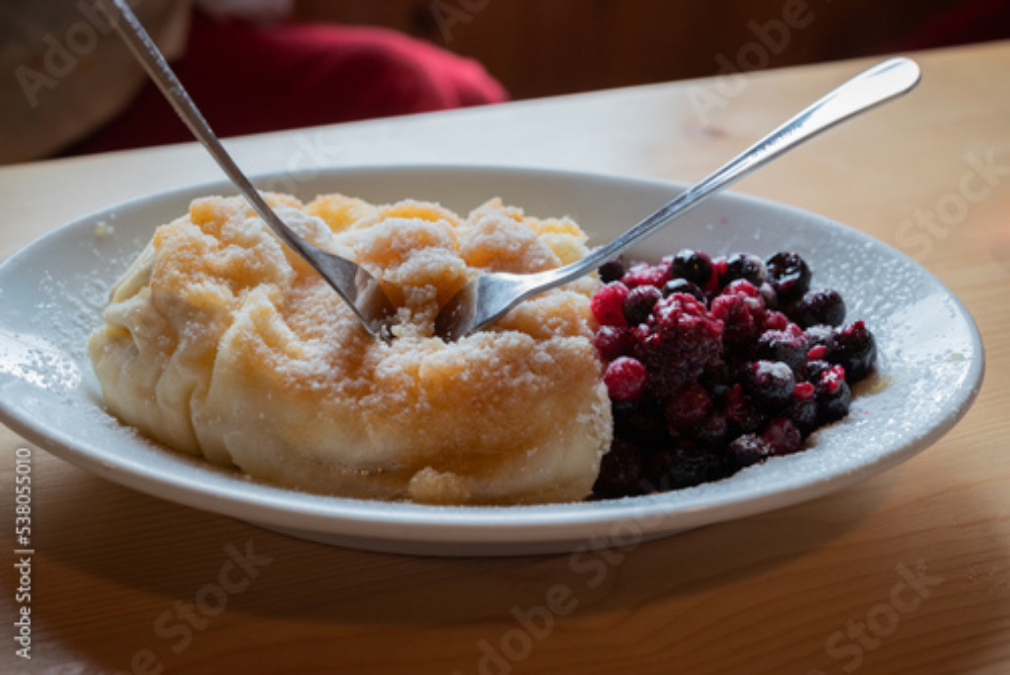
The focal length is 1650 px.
How much is the distance from the mixed berry pile seen at [718, 366] to point [1008, 166], in inches? Format: JSON Answer: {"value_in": 12.0}
Point [130, 512] nearer to the lens than point [1008, 166]? Format: JSON Answer: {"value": true}
I'd like to know the distance between point [130, 512] and the dough dumpling seen at [352, 389]. (Unit: inches) Format: JSON Answer: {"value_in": 3.1}
I want to know how far the dough dumpling seen at [352, 389] is from the camera. (Unit: inches) Format: JSON Answer: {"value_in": 18.9}
distance from point [962, 459] to point [87, 488], in inches? Format: JSON Answer: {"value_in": 10.8}
